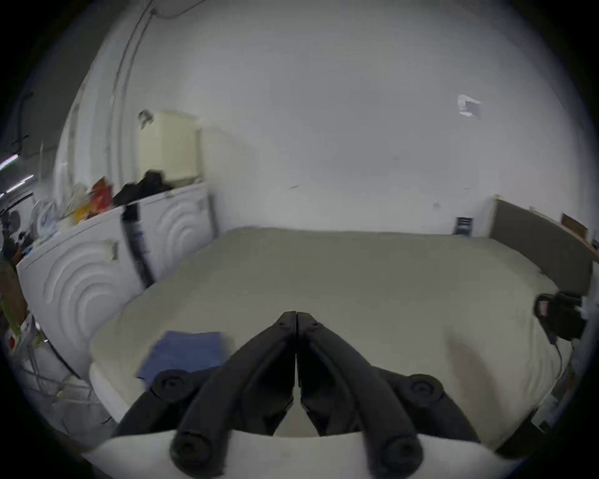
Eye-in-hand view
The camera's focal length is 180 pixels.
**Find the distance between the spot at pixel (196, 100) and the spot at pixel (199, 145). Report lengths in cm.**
39.1 cm

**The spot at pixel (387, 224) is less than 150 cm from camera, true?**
Yes

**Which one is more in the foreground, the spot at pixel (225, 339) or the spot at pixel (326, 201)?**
The spot at pixel (225, 339)

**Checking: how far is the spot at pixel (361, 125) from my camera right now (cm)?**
87.6 cm

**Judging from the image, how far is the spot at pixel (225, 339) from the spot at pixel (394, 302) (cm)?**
47.8 cm

